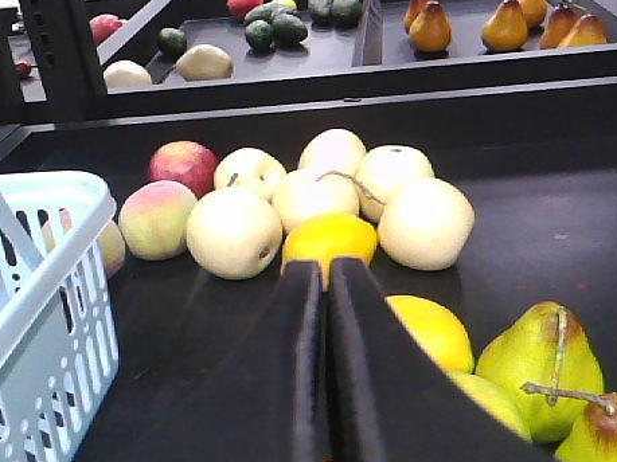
### Does the lemon located at (434, 327) appear somewhere other than right of the photo's centre?
no

### If every pixel's x were replaced by width minus x, which side would the basket located at (7, 357) land on, left or right?
right

